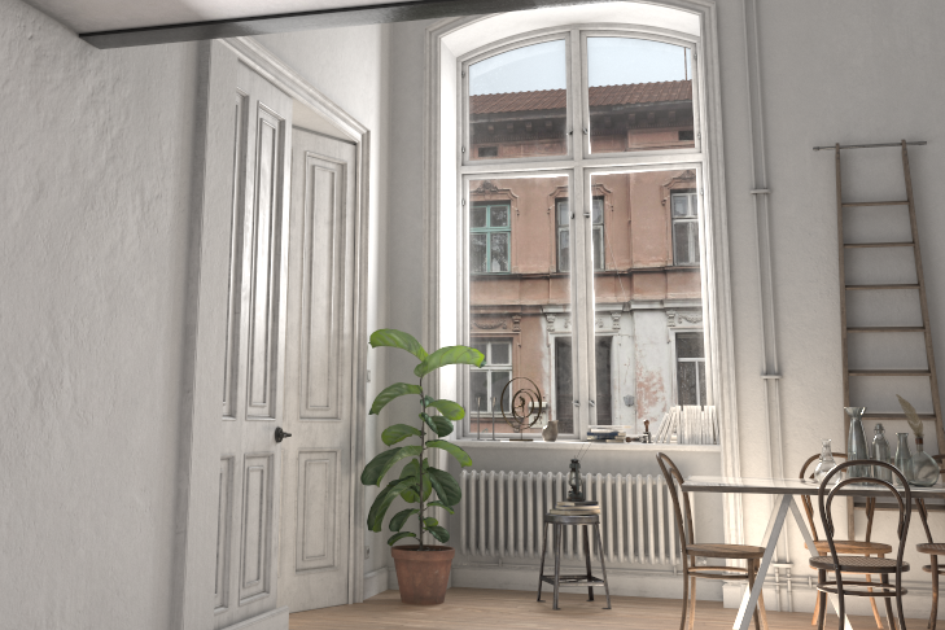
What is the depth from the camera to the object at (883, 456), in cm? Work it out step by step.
Edges: (877, 423), (887, 482)
True span parallel to the image plane ~ 30.3 cm
Span in pixels = sqrt((887 - 877)**2 + (482 - 423)**2) = 60 px
Focal length ~ 1150 px
Distance from the camera = focal length * true span / span in pixels = 1150 * 30.3 / 60 = 580.8 cm
